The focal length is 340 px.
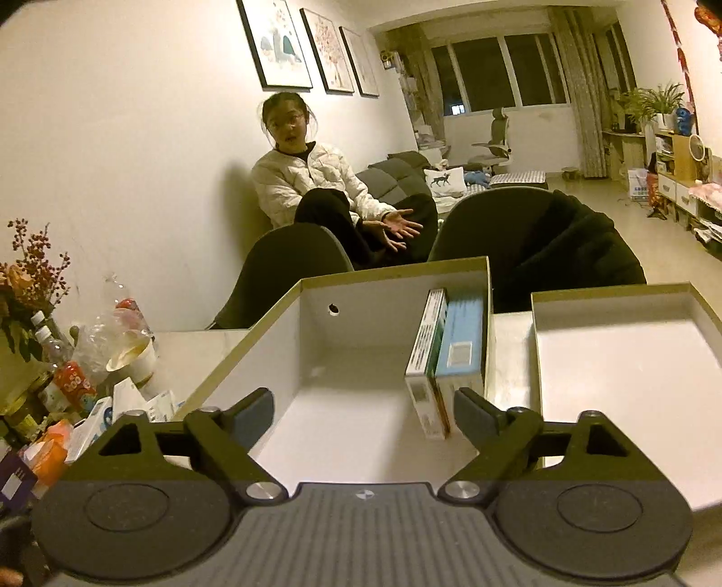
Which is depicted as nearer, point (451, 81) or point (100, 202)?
point (100, 202)

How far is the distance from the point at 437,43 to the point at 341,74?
99.07 inches

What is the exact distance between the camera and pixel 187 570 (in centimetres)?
3.5

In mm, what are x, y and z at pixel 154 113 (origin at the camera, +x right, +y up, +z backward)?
(-685, 653, -801)

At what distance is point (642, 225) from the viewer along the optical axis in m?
2.091

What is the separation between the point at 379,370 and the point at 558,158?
4456mm

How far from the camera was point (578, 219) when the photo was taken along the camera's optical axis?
0.628 meters

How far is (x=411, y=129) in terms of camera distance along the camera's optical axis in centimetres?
339.0

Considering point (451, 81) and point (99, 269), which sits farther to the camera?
point (451, 81)

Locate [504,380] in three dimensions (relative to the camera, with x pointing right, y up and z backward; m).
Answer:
(0.153, -0.074, -0.342)

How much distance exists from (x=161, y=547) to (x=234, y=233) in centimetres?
127.0

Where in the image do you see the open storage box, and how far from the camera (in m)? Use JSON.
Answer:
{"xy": [343, 357], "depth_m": 0.463}

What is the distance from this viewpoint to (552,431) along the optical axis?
0.077 m

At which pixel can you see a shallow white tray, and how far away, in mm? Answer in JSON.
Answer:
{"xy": [627, 375], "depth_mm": 275}

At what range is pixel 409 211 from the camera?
1.194 m

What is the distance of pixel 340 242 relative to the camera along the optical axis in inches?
38.60

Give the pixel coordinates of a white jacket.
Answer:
[316,181]

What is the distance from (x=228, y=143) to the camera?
3.703ft

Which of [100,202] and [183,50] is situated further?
[183,50]

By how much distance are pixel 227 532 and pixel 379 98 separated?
3.367 metres
